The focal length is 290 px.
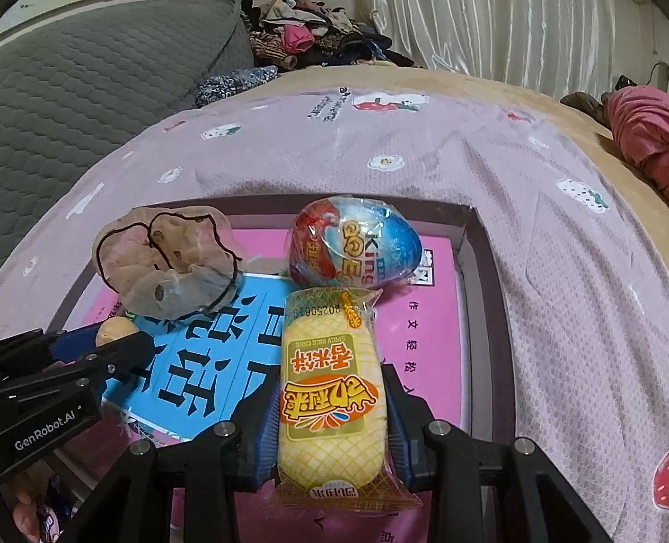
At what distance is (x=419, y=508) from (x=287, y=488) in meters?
0.060

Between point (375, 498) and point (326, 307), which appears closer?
point (375, 498)

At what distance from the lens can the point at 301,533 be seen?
3.37 inches

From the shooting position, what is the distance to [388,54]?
146.2cm

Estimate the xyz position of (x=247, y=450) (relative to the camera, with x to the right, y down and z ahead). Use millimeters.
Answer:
(-24, 49, 68)

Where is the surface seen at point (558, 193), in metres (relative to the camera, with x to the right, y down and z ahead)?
(0.240, -0.091, 0.236)

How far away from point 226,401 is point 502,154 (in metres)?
0.364

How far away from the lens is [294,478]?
77mm

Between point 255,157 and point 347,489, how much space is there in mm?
332

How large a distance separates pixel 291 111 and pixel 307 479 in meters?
0.524

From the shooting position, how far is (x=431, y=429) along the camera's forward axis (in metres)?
0.072

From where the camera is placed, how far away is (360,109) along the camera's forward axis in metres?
0.440

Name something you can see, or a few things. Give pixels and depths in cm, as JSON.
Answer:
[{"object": "foil-wrapped toy egg", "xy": [353, 248], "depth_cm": 14.3}, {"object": "yellow rice-cake packet", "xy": [331, 393], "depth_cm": 9.7}]

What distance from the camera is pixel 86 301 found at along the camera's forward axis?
0.613 ft

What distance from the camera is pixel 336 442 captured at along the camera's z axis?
0.083m

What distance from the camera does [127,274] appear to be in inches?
6.04

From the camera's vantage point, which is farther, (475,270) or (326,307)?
(475,270)

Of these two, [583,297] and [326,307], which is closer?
[326,307]
